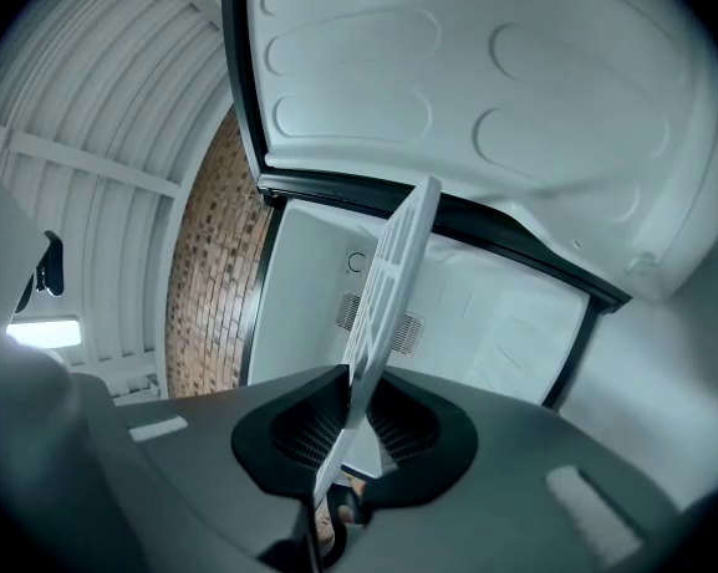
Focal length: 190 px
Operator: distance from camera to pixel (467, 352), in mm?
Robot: 370
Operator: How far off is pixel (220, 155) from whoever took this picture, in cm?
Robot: 79.3
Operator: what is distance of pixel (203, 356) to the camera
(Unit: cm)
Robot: 84.6
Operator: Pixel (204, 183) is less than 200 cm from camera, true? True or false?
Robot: true
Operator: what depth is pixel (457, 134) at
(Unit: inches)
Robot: 3.7
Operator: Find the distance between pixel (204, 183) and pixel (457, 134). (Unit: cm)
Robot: 133.6
